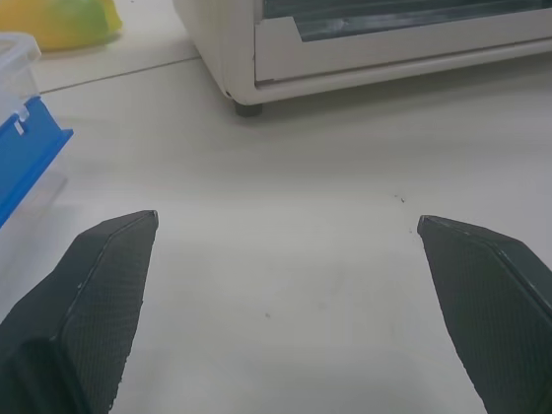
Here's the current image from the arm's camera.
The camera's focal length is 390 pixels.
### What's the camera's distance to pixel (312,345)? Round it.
Looks like 12 centimetres.

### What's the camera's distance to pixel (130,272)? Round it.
Looks like 8 centimetres.

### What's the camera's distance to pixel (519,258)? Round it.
Looks like 7 centimetres.

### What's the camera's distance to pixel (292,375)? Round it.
Looks like 11 centimetres.

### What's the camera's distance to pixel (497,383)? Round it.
Looks like 7 centimetres.

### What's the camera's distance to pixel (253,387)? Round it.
Looks like 11 centimetres.

